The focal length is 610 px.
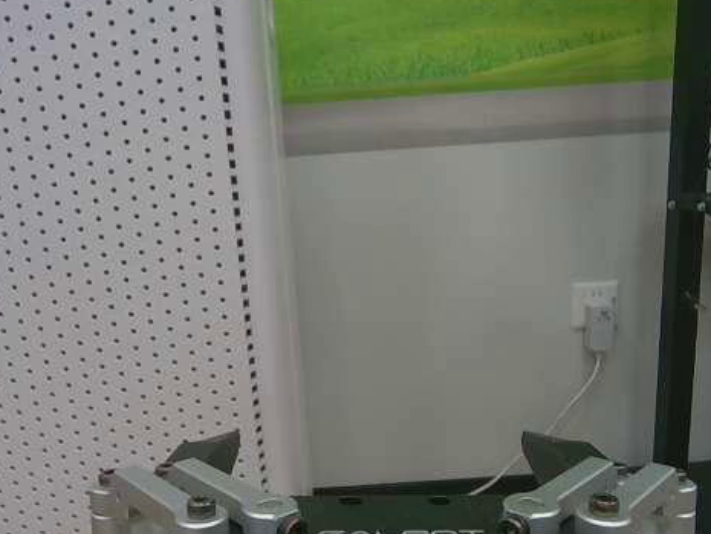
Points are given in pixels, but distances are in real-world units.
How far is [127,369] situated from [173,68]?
10.57 inches

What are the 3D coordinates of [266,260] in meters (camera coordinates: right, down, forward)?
(-0.081, -0.005, 0.556)

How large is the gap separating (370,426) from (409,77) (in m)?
0.62

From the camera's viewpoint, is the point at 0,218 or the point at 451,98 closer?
the point at 0,218

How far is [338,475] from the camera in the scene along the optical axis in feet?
3.72

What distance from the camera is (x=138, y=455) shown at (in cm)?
56.0

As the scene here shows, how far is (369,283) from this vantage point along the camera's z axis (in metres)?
1.07

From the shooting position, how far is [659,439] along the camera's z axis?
3.293ft

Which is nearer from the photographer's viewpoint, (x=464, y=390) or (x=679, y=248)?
(x=679, y=248)

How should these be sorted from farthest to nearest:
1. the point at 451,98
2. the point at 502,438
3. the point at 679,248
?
the point at 502,438 > the point at 451,98 > the point at 679,248

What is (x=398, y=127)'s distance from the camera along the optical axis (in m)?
1.03

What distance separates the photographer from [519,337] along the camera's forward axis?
3.588 feet

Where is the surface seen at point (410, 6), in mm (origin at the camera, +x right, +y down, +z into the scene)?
(89, -419, 1001)

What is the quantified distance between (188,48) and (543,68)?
698 mm

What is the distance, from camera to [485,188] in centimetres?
105.1

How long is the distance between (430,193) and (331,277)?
226 mm

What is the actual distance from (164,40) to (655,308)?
0.95 metres

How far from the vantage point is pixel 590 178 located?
3.447 feet

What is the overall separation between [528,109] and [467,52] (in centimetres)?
13.9

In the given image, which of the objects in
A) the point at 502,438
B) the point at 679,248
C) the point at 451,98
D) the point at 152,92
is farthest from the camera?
the point at 502,438

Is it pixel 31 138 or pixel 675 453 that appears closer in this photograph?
pixel 31 138

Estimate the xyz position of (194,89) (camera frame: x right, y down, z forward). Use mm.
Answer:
(-134, -148, 512)

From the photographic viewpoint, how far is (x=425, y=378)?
3.624ft
